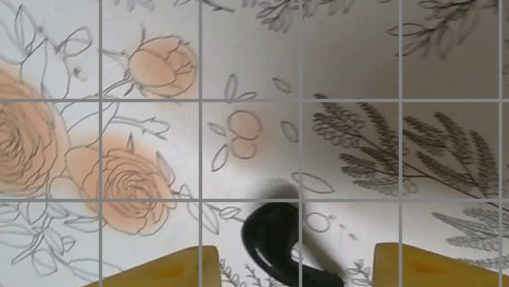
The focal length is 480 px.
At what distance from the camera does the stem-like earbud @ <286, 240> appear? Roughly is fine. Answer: 125mm.
